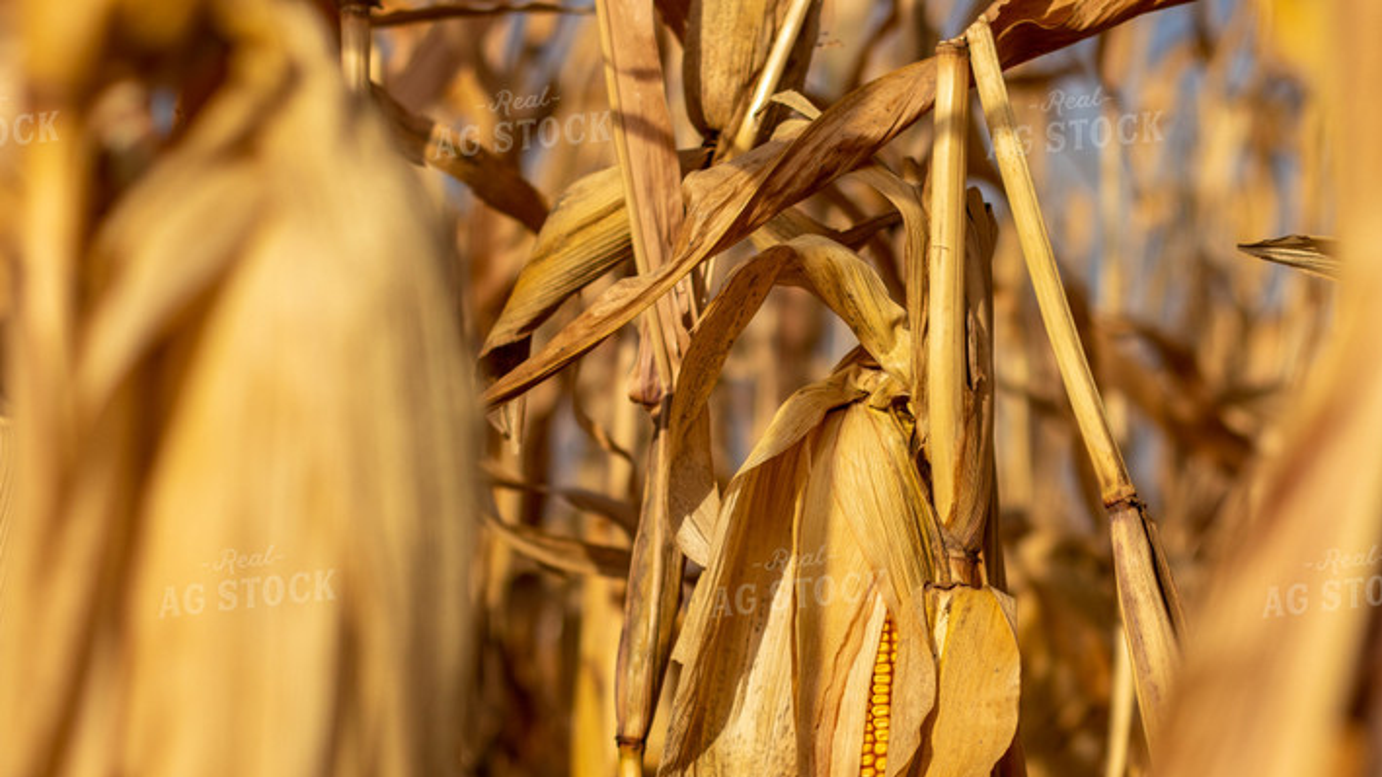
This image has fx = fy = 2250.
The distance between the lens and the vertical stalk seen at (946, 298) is 791 millimetres.
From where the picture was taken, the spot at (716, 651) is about 861 millimetres away.
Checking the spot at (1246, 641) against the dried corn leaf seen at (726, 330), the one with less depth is the spot at (1246, 641).
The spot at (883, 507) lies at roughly 827 millimetres from the camera.
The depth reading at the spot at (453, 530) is 499 millimetres.
